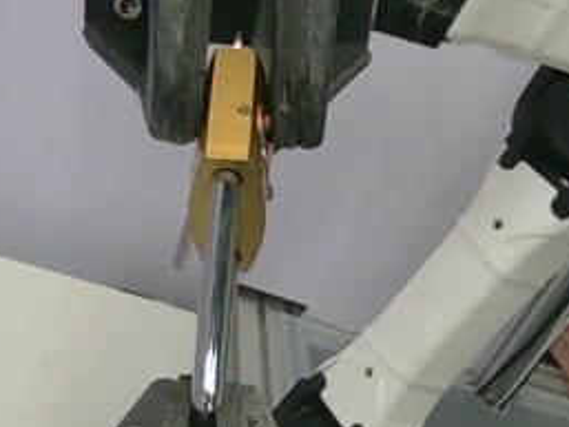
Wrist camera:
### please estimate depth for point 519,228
54.9 cm

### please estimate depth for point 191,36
16.2 cm

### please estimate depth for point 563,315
91.7 cm

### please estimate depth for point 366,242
91.6 cm

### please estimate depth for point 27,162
84.2 cm

